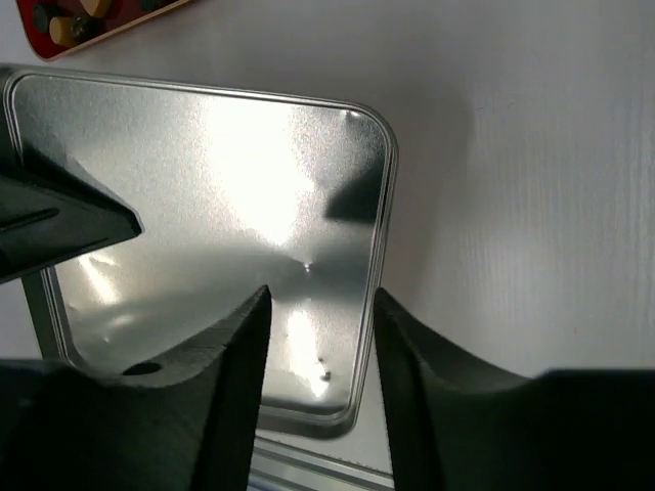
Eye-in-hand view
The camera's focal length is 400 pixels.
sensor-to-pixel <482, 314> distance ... 10 in
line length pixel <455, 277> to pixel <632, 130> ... 5 in
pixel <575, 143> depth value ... 8 in
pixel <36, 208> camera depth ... 7 in
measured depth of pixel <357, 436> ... 13 in
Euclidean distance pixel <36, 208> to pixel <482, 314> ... 10 in
